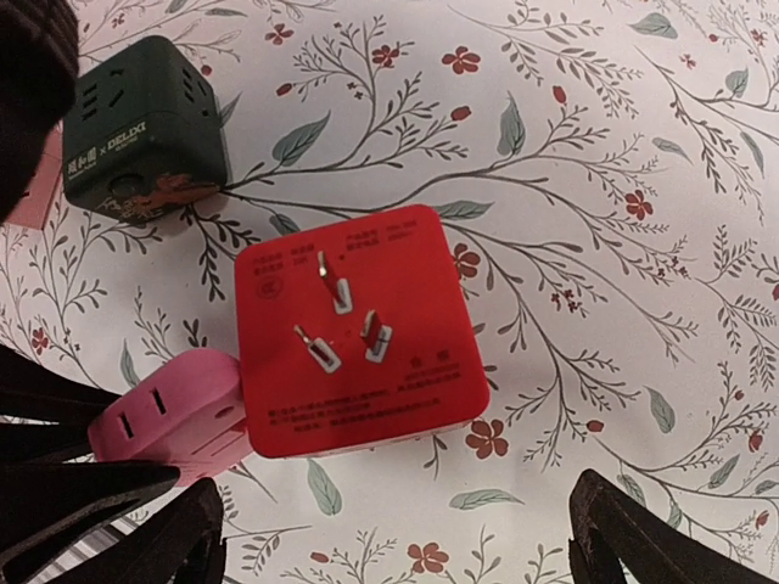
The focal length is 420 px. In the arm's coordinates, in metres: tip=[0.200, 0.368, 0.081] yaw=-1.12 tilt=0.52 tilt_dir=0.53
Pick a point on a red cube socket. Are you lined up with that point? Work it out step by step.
Red cube socket: at (358, 341)
Spot straight below the gripper: (402, 432)
Offset right in the image ≈ -0.009 m
Offset up in the image ≈ 0.041 m
Image right, in the arm's axes = (cos(yaw), sin(yaw)) = (cos(-1.12), sin(-1.12)) = (0.436, -0.900)
Image up, in the arm's axes = (-sin(yaw), cos(yaw)) = (0.900, 0.436)
Move = offset right × image right + offset up × image up = -0.009 × (0.436, -0.900) + 0.041 × (0.900, 0.436) = (0.033, 0.026) m
Goal = tip + move = (0.200, 0.368) + (0.033, 0.026) = (0.233, 0.394) m
Distance to move = √(0.033² + 0.026²) = 0.042 m
Lined up (within 0.02 m)? 0.042 ≥ 0.02, so no
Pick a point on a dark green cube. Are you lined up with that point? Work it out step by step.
Dark green cube: at (141, 136)
Spot straight below the gripper: (402, 432)
Offset right in the image ≈ -0.086 m
Offset up in the image ≈ 0.109 m
Image right, in the arm's axes = (cos(yaw), sin(yaw)) = (cos(-1.12), sin(-1.12)) = (0.436, -0.900)
Image up, in the arm's axes = (-sin(yaw), cos(yaw)) = (0.900, 0.436)
Move = offset right × image right + offset up × image up = -0.086 × (0.436, -0.900) + 0.109 × (0.900, 0.436) = (0.061, 0.125) m
Goal = tip + move = (0.200, 0.368) + (0.061, 0.125) = (0.261, 0.493) m
Distance to move = √(0.061² + 0.125²) = 0.139 m
Lined up (within 0.02 m)? 0.139 ≥ 0.02, so no
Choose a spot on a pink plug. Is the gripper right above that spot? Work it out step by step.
Pink plug: at (183, 419)
Spot straight below the gripper: (402, 432)
Offset right in the image ≈ -0.052 m
Offset up in the image ≈ 0.022 m
Image right, in the arm's axes = (cos(yaw), sin(yaw)) = (cos(-1.12), sin(-1.12)) = (0.436, -0.900)
Image up, in the arm's axes = (-sin(yaw), cos(yaw)) = (0.900, 0.436)
Move = offset right × image right + offset up × image up = -0.052 × (0.436, -0.900) + 0.022 × (0.900, 0.436) = (-0.003, 0.056) m
Goal = tip + move = (0.200, 0.368) + (-0.003, 0.056) = (0.197, 0.424) m
Distance to move = √((-0.003)² + 0.056²) = 0.056 m
Lined up (within 0.02 m)? 0.056 ≥ 0.02, so no
